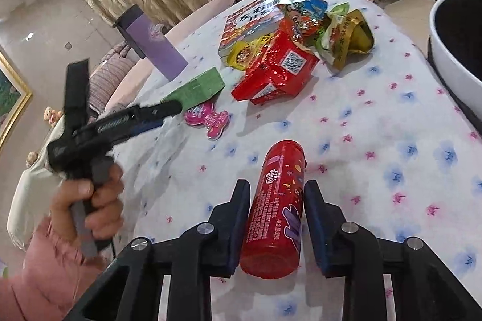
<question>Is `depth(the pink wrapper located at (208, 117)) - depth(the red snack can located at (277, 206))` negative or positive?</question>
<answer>positive</answer>
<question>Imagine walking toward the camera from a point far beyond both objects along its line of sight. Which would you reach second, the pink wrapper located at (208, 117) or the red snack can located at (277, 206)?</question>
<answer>the red snack can</answer>
